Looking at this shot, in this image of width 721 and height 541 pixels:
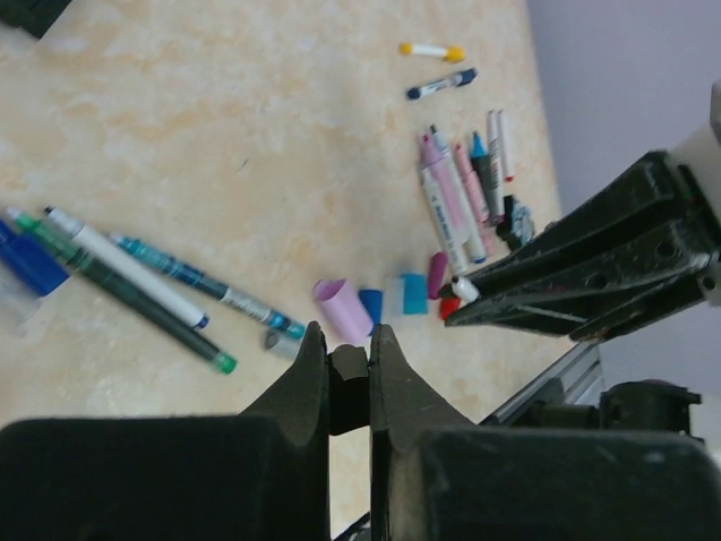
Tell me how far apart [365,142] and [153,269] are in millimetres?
201

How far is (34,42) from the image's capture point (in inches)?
7.84

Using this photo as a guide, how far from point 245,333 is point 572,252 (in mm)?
176

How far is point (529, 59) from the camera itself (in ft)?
2.316

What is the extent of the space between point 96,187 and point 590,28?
77.1 cm

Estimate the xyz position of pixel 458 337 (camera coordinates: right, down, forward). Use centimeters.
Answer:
(9.0, 6.1, 44.7)

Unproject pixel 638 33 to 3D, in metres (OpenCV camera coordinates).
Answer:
(0.399, -0.340, 0.697)

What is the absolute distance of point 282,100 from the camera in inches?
12.10

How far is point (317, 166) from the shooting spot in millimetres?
325

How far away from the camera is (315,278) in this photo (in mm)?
312

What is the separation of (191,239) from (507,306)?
16.9cm

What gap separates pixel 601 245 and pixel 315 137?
0.618ft

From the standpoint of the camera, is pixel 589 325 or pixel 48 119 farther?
pixel 589 325

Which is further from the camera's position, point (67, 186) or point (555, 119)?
point (555, 119)

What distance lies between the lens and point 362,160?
366mm

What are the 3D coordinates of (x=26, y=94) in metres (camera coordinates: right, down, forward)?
(-0.135, -0.071, 0.195)

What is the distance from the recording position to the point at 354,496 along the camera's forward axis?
31.5cm

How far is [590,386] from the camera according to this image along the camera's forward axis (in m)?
0.730

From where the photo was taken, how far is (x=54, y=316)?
0.194 meters

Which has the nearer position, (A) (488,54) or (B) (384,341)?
(B) (384,341)

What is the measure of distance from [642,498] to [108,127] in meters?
0.243

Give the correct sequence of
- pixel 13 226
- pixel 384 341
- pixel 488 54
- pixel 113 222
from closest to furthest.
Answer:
1. pixel 384 341
2. pixel 13 226
3. pixel 113 222
4. pixel 488 54

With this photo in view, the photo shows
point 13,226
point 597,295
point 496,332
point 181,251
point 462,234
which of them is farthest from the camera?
point 496,332
